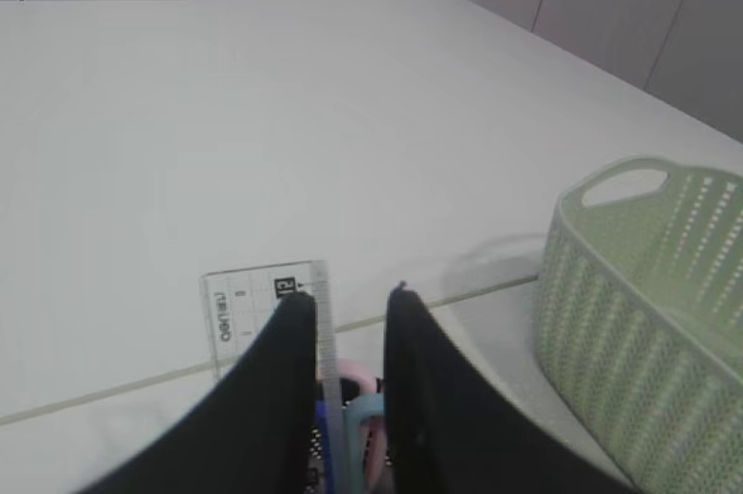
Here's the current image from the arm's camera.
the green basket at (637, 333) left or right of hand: right
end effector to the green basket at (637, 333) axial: 11.3 centimeters
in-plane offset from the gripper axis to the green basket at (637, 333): 11.7 centimeters right, then 7.9 centimeters down
